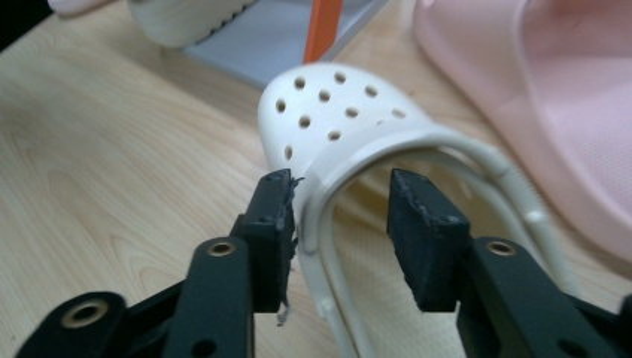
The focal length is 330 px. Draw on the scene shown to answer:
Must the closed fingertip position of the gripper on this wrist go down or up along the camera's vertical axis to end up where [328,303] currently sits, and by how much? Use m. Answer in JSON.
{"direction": "down", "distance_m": 0.035}

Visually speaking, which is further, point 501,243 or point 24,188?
point 24,188

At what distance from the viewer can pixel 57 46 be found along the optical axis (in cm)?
45.0

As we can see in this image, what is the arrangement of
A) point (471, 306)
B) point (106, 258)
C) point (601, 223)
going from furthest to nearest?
point (106, 258)
point (601, 223)
point (471, 306)

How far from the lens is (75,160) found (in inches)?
12.39

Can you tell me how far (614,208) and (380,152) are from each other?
0.139 m

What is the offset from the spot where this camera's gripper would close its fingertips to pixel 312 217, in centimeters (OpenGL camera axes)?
(-1.0, -0.5, 1.5)

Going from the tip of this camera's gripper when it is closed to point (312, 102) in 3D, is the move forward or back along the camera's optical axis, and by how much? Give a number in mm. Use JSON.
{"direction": "forward", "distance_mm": 71}

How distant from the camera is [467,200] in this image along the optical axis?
134 millimetres

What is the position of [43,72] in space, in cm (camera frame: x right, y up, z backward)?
(-35.7, 14.0, -42.3)

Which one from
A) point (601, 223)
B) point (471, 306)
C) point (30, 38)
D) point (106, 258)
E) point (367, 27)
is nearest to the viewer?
point (471, 306)

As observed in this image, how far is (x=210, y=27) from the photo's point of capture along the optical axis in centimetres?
34.2

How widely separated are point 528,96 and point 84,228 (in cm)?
33.7

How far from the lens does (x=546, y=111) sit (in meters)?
0.182

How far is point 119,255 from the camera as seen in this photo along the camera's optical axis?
0.243 metres

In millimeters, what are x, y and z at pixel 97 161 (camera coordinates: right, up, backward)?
(-206, 16, -305)

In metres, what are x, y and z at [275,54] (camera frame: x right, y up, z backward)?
(-0.038, 0.117, -0.304)

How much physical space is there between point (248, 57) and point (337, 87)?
0.536ft

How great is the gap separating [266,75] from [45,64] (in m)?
0.353

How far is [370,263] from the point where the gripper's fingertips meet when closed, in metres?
0.097

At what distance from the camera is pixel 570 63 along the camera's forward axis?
8.30 inches

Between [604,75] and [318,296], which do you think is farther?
[604,75]

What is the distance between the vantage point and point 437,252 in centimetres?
7.3

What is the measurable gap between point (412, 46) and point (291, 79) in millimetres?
139

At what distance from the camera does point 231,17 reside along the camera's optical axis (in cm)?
35.4

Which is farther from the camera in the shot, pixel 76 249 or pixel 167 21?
pixel 167 21
